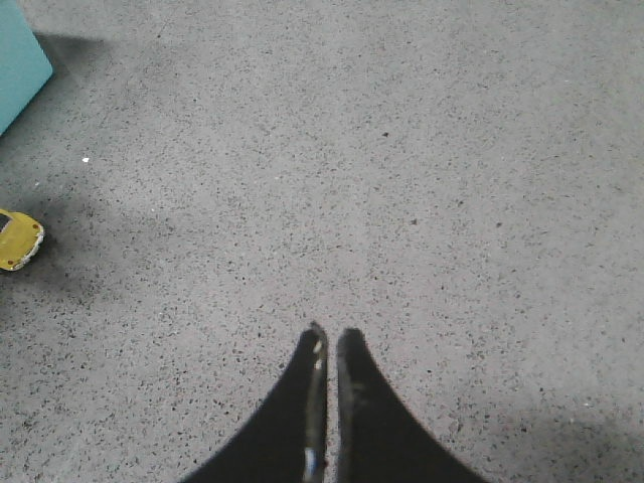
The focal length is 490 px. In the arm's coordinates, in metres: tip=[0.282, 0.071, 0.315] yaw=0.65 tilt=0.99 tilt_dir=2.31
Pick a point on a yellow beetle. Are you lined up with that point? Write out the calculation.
Yellow beetle: at (21, 231)
Spot straight below the gripper: below the image
Error right in the image ≈ -0.256 m
Error up in the image ≈ 0.187 m
Image right, in the arm's axes = (cos(yaw), sin(yaw)) = (cos(0.65), sin(0.65)) = (0.796, 0.605)
Image up, in the arm's axes = (-sin(yaw), cos(yaw)) = (-0.605, 0.796)
Move = error right × image right + error up × image up = -0.256 × (0.796, 0.605) + 0.187 × (-0.605, 0.796) = (-0.317, -0.006) m
Target = tip + move = (0.282, 0.071) + (-0.317, -0.006) = (-0.035, 0.065) m
Distance to move = √((-0.317)² + (-0.006)²) = 0.317 m
Lined up (within 0.02 m)? 0.317 ≥ 0.02, so no
